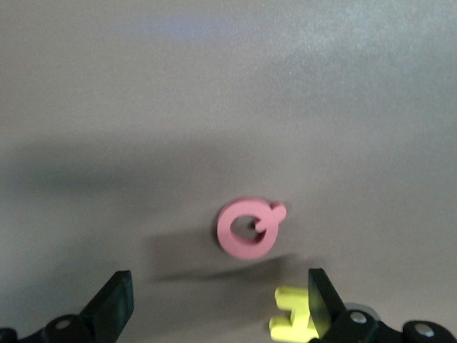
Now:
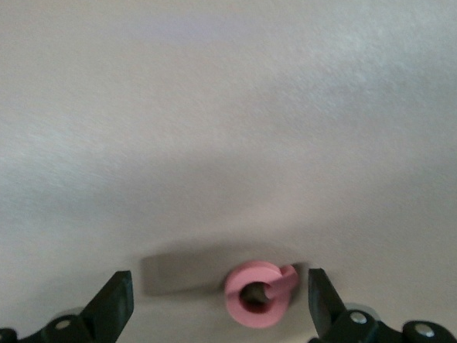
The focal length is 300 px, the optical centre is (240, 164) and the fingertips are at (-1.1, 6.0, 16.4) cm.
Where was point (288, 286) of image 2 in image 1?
[277, 220]
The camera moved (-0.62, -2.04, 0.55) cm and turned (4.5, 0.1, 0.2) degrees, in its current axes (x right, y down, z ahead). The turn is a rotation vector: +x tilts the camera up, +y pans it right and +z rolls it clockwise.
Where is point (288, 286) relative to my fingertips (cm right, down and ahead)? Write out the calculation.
In image 1: (277, 220)
Lens distortion: small
With the camera's turn undone = (277, 220) rotated by (-4.5, -0.1, -0.2) degrees = (277, 245)
Parallax in y = 245 - 286 = -41 px
Pixels from centre = 245 - 164 = 81 px
Depth = (focal length × move down - pixels from centre × move ahead) / parallax = (300 × (-2.04) - 81 × 0.55) / (-41) = (-612 - 44.55) / (-41) = -656.55 / (-41) = 16.0 cm
Right of the camera = (x - centre x) × depth / focal length = (288 - 240) × 16.0 / 300 = 2.6 cm
Down from the camera = (y - centre y) × depth / focal length = (286 - 164) × 16.0 / 300 = 6.5 cm
From the fingertips = (right, down, depth) - fingertips = (2.6, 6.5, 16.0) - (-1.1, 6.0, 16.4) = (3.7, 0.5, -0.4) cm
Between the fingers? maybe
